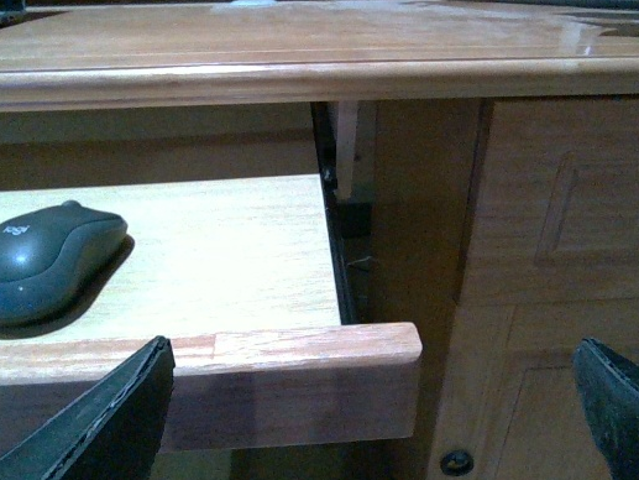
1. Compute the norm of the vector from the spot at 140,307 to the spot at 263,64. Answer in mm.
189 mm.
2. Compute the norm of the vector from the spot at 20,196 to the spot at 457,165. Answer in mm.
341 mm.
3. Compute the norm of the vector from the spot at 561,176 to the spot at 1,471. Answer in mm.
401 mm.
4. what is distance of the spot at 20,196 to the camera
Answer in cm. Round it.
34 cm.
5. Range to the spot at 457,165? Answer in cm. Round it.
43 cm.
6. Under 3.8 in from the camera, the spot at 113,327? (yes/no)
No.
